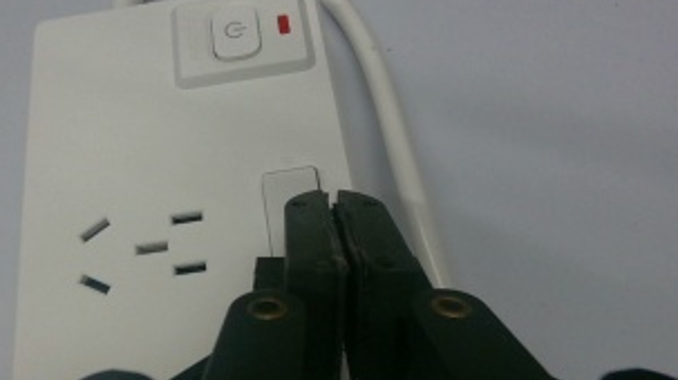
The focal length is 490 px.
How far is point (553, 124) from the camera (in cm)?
14.8
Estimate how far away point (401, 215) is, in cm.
13.8
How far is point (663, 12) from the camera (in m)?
0.159
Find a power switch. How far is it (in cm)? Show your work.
Location: (238, 43)
Opposite edges: (214, 34), (258, 30)
Apparent span = √((258 - 214)² + (34 - 30)²) = 44 px
Real span ≈ 1.3 cm
Depth = focal length · real span / apparent span = 490 · 1.3 / 44 = 14.5 cm
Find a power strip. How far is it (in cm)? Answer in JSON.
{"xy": [184, 128], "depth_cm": 12.9}
